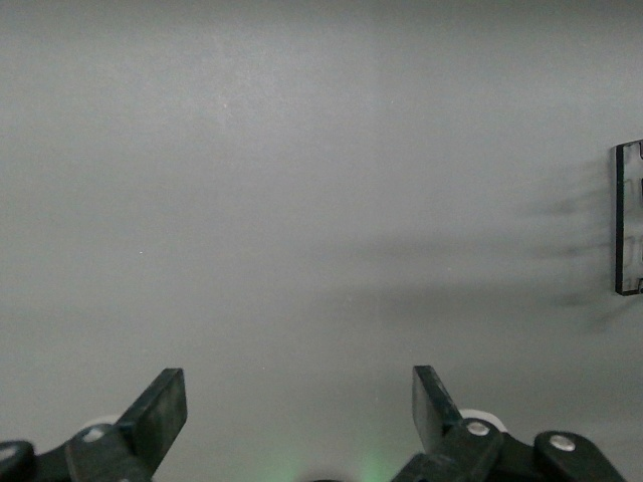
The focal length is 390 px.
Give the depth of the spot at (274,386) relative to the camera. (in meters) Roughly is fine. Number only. 0.64
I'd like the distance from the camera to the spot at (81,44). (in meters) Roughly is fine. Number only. 0.52
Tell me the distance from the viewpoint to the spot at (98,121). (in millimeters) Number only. 542
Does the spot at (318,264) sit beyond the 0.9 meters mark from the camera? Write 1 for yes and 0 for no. 0
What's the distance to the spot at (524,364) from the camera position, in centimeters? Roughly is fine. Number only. 62
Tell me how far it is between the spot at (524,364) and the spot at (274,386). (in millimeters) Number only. 406
